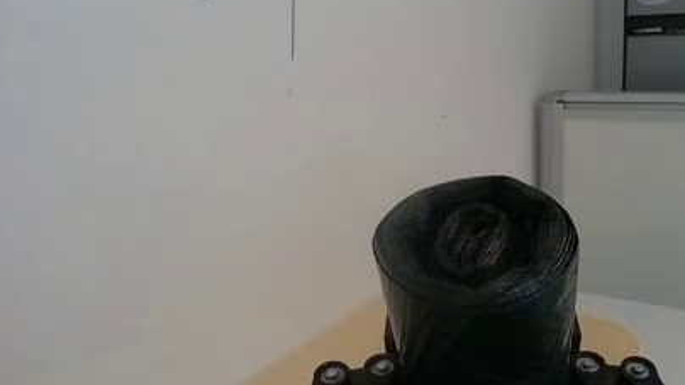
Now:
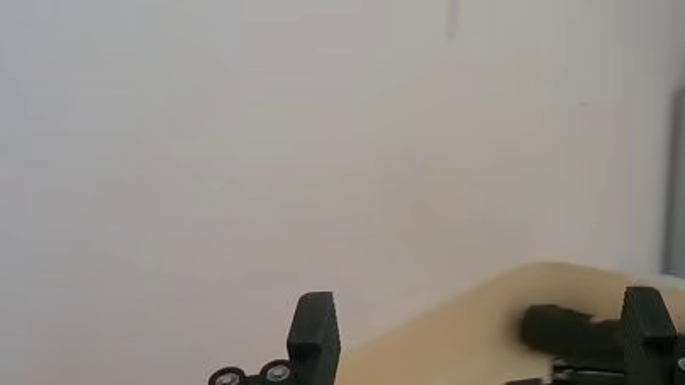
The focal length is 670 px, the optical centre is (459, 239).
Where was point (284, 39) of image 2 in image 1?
[88, 66]
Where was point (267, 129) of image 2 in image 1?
[75, 171]
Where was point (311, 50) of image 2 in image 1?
[124, 76]
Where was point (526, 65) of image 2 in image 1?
[381, 81]
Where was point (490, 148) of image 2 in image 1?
[348, 171]
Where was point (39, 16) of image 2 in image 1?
out of view
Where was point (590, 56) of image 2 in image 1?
[449, 69]
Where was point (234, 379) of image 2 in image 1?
on the gripper
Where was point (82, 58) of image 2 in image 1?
out of view
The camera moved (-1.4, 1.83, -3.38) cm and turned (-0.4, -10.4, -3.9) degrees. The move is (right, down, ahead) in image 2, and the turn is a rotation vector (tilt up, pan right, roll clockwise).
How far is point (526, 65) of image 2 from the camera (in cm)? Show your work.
Same point in image 1: (381, 81)
Lens distortion: small
Without the rotation = (381, 81) rotated by (0.4, 10.4, 3.9) degrees = (514, 76)
Shift in x = 514 - 526 = -12 px
Pixels from centre = 514 - 459 = 55 px
Depth = (focal length · move right - pixels from centre · move ahead) / shift = (670 · (-1.4) - 55 · (-3.38)) / (-12) = (-938 - (-185.9)) / (-12) = -752.1 / (-12) = 62.7 cm
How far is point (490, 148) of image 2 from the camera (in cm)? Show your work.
Same point in image 1: (348, 171)
Lens distortion: small
Without the rotation = (348, 171) rotated by (0.4, 10.4, 3.9) degrees = (475, 164)
Shift in y = 164 - 148 = 16 px
Pixels from centre = 164 - 239 = -75 px
Depth = (focal length · move down - pixels from centre · move ahead) / shift = (670 · 1.83 - (-75) · (-3.38)) / 16 = (1226.1 - 253.5) / 16 = 972.6 / 16 = 60.8 cm
